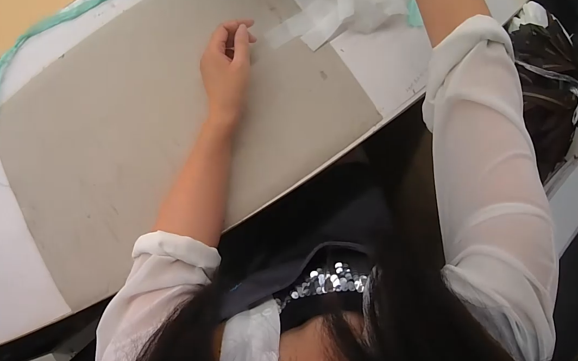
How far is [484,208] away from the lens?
9.16 inches

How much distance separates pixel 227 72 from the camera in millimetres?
387

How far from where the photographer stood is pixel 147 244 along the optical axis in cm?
35.4

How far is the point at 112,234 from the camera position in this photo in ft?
1.37

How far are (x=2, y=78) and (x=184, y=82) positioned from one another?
0.34 metres

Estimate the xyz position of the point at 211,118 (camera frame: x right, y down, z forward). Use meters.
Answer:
(-0.095, -0.075, 0.396)

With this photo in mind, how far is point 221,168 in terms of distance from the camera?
1.339 ft

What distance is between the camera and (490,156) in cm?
23.1

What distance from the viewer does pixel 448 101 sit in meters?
0.28

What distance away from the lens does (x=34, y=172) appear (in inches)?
15.79

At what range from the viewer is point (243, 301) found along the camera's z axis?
294 millimetres

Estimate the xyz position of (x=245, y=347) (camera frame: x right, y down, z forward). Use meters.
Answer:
(-0.030, 0.143, 0.257)

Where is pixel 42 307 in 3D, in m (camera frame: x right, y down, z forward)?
(-0.360, 0.218, 0.387)

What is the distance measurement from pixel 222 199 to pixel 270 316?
0.579ft
